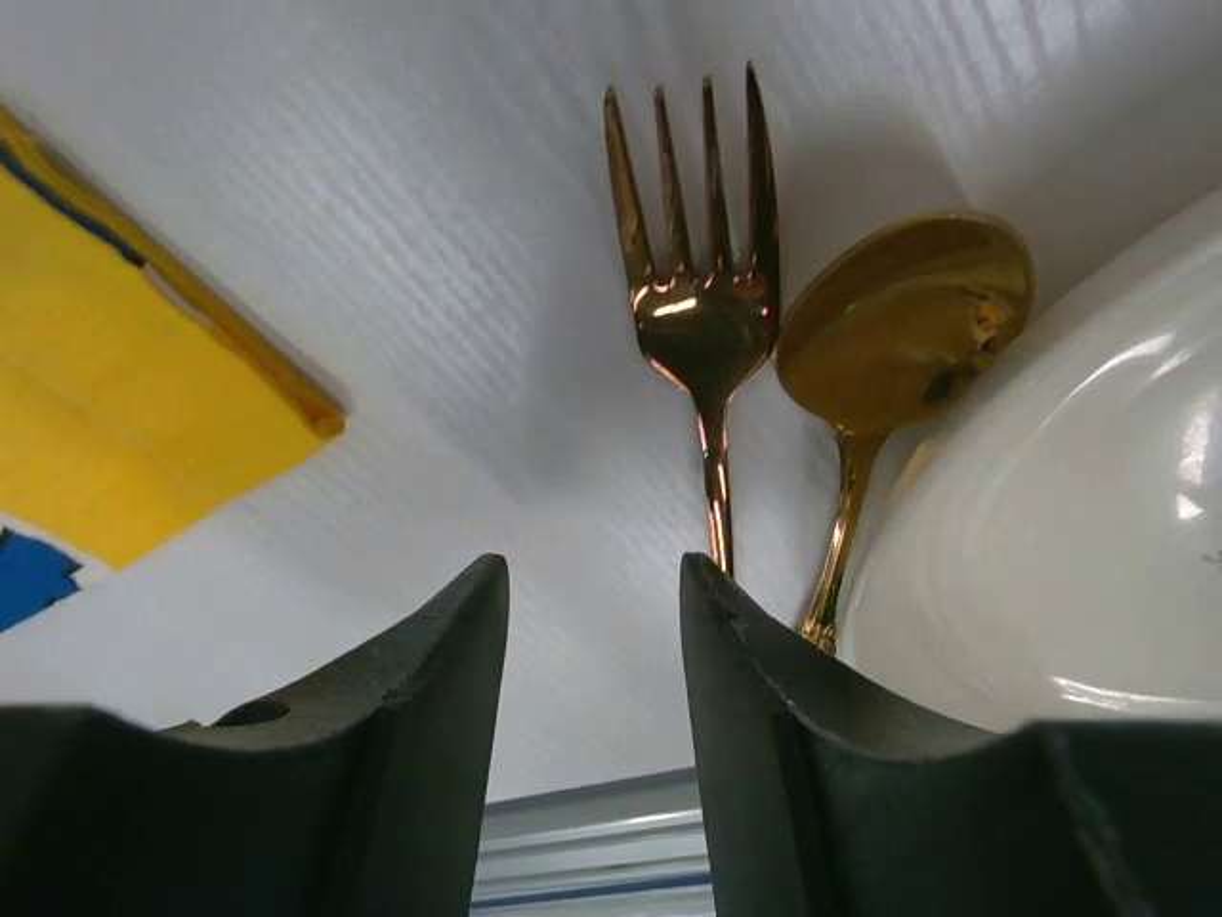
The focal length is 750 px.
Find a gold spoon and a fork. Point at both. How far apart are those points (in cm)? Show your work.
Gold spoon: at (913, 310), depth ≈ 10.5 cm
Fork: at (707, 323), depth ≈ 12.0 cm
Gap across the image ≈ 2.7 cm
Depth gap = 12.0 - 10.5 = 1.5 cm
Straight-line distance = √(gap across the image² + depth gap²) = √(2.7² + 1.5²) = 3.1 cm
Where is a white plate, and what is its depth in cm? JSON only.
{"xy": [1041, 577], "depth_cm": 15.9}
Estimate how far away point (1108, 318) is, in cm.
9.8
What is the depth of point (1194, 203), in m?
0.093
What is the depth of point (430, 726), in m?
0.081
